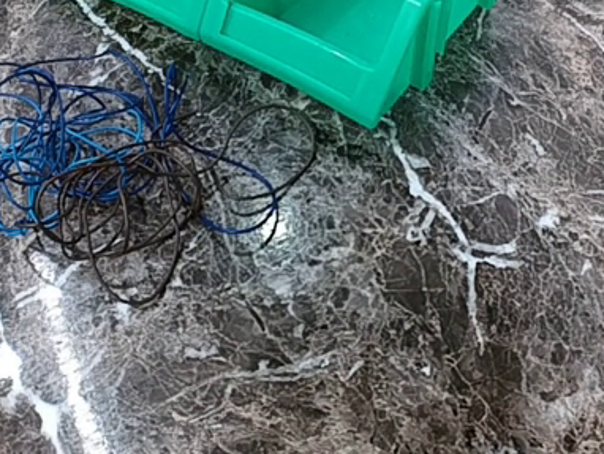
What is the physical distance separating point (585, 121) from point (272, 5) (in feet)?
0.66

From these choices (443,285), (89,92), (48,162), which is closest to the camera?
(443,285)

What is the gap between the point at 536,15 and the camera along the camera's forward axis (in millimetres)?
323

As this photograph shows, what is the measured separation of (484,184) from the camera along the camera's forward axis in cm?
26.8

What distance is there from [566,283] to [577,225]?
1.33 inches

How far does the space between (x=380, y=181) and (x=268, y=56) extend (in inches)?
3.49

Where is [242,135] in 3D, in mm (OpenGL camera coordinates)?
(-33, 51, -298)

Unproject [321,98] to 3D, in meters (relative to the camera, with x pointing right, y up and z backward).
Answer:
(0.010, 0.064, -0.269)

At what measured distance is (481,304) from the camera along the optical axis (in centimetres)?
23.9

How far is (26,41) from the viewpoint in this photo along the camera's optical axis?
1.202 feet

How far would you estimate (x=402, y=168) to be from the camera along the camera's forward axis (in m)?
0.28

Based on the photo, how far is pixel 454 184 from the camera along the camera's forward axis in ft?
0.88

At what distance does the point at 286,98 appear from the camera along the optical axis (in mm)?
307

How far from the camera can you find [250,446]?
221 mm

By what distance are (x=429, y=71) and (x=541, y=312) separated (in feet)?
0.47

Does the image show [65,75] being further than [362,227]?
Yes

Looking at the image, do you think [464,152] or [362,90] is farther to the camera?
[464,152]
